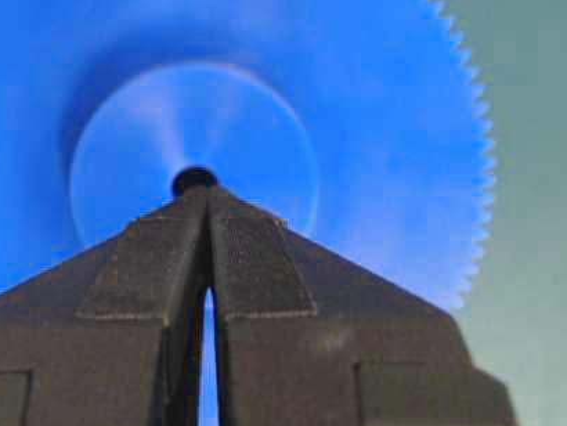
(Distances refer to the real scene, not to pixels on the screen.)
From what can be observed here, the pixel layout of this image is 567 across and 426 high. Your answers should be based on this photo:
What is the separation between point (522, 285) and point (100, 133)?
0.12m

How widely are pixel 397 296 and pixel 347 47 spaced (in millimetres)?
126

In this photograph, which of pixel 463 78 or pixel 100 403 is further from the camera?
pixel 463 78

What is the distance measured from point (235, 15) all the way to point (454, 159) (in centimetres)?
6.7

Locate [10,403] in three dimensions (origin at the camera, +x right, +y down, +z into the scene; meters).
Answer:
(-0.027, 0.019, 0.088)

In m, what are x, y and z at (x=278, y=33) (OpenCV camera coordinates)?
(-0.001, -0.045, 0.217)

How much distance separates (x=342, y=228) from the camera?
227 millimetres

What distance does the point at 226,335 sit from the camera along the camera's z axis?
0.334 ft

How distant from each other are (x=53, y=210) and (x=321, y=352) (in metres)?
0.14

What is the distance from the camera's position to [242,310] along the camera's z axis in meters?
0.10

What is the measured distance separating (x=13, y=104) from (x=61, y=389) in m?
0.14

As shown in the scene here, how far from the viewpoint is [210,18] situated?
0.21m

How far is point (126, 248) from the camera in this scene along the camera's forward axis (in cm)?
12.6

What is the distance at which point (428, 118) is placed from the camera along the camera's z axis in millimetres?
225

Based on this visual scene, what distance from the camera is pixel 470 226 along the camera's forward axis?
0.758 ft

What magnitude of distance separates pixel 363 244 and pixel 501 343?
5.3 centimetres

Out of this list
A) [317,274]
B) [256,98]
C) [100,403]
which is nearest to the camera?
[100,403]

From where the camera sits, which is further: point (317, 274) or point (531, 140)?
point (531, 140)

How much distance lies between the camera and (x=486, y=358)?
9.88 inches

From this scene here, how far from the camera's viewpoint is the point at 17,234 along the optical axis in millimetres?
218

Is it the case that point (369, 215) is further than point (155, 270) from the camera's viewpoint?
Yes

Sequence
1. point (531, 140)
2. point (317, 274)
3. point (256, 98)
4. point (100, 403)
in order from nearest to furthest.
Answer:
point (100, 403) → point (317, 274) → point (256, 98) → point (531, 140)

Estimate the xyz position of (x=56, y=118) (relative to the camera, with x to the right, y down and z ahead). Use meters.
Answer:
(-0.056, -0.023, 0.215)
